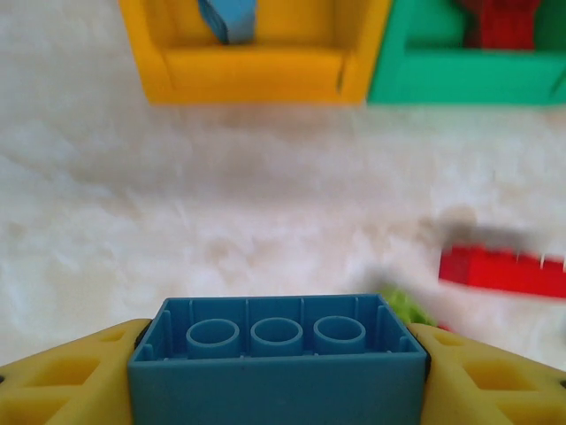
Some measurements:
Range to the red brick at (503, 270) in centimetres?
Answer:
19.2 cm
What's the depth to the blue brick at (277, 362) in centimetres?
Answer:
7.0 cm
Compare the depth of the point at (222, 342) and the point at (482, 328); which is closer to the camera?
Answer:
The point at (222, 342)
depth of the point at (141, 174) relative to the point at (397, 382), how much more
Give it in centimetres.
Answer:
14.1 cm
How far is the point at (322, 243) from me, looking through this camera in centimetres?
Answer:
21.8 cm
